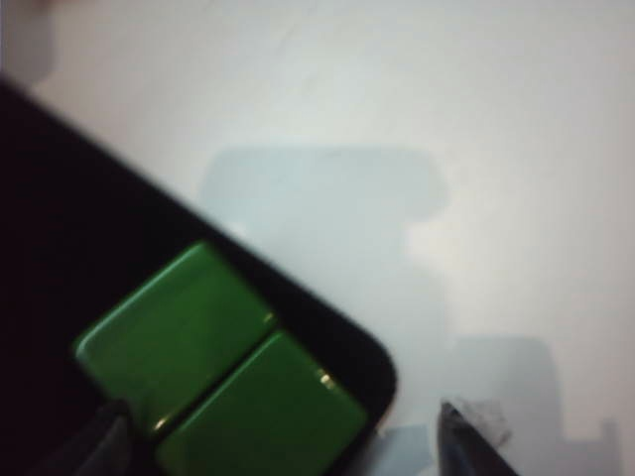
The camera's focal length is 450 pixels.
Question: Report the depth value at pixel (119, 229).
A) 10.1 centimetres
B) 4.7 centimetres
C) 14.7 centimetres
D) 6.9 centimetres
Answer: C)

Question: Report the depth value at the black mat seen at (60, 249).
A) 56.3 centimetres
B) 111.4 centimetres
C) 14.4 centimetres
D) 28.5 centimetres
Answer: C)

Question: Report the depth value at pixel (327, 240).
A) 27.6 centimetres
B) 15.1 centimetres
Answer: B)

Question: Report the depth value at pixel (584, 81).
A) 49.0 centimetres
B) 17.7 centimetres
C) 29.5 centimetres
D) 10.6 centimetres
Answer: B)

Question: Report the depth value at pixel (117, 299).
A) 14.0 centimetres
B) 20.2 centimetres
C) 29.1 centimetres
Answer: A)

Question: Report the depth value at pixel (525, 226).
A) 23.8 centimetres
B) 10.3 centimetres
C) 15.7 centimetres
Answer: C)

